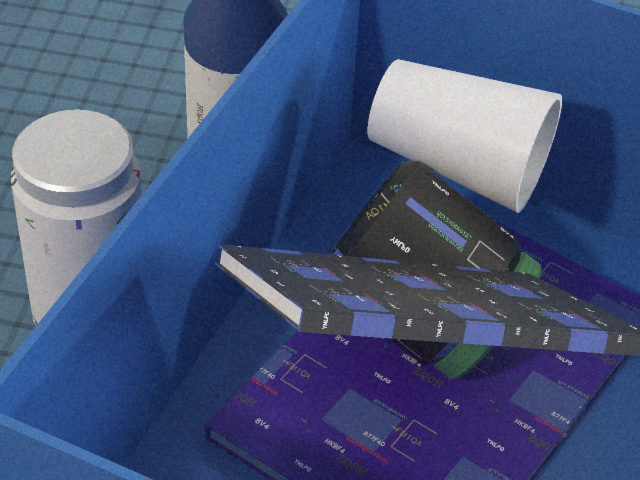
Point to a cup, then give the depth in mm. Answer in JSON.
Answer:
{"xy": [467, 128], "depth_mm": 790}

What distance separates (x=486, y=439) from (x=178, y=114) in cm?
33.4

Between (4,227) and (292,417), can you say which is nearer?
(292,417)

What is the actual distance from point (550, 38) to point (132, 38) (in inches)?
13.19

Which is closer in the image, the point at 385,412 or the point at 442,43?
the point at 385,412

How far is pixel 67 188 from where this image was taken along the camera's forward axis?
0.759 meters

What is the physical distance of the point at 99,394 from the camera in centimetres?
73.6

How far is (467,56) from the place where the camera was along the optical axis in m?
0.897

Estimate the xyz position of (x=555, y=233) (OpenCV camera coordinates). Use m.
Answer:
(0.150, -0.004, 0.937)

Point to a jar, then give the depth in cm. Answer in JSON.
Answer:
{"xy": [69, 196], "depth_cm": 76.2}

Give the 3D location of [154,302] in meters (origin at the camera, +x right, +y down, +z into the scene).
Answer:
(-0.085, 0.032, 0.762)

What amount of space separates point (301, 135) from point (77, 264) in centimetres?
17.1

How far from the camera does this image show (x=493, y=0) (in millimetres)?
860

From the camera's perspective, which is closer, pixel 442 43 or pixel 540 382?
pixel 540 382

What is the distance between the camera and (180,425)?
2.700ft

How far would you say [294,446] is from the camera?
0.800 meters

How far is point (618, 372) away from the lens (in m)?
0.861

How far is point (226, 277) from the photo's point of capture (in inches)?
33.59

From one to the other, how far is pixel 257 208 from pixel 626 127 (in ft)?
0.739
